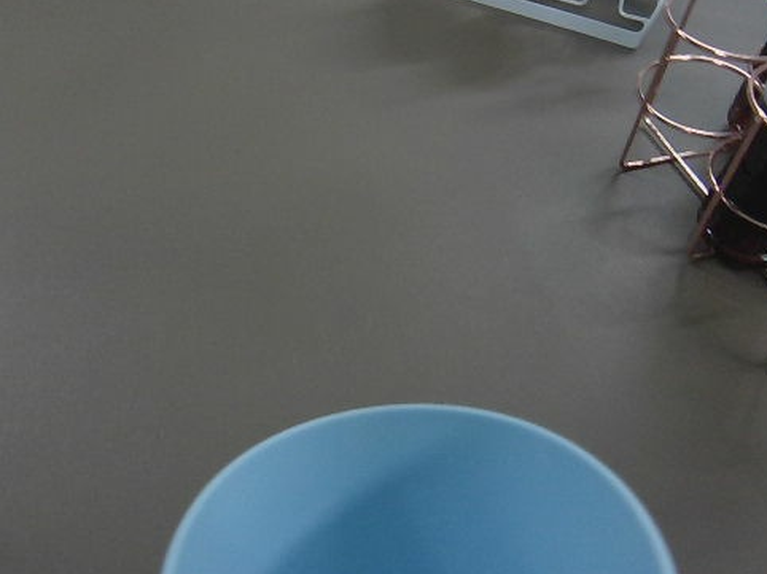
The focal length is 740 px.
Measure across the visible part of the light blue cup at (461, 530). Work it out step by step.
Real size ≈ 9.0 cm
Edges: (177, 530), (656, 530)
Apparent size = 656 − 177 = 479 px
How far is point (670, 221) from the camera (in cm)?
47.1
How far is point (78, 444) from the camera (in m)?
0.351
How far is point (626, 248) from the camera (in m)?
0.454
